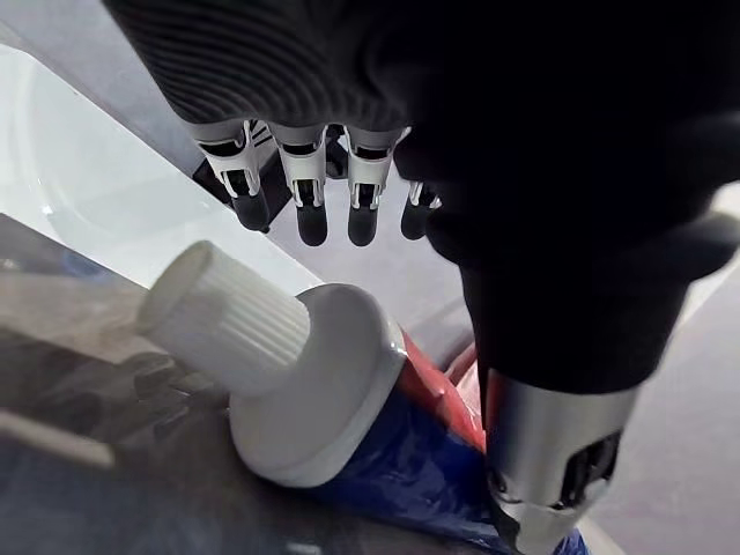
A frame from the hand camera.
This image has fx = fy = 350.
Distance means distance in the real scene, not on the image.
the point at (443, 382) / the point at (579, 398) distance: 0.025m
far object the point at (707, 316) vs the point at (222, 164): the point at (707, 316)
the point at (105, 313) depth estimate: 0.079m
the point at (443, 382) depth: 0.074m
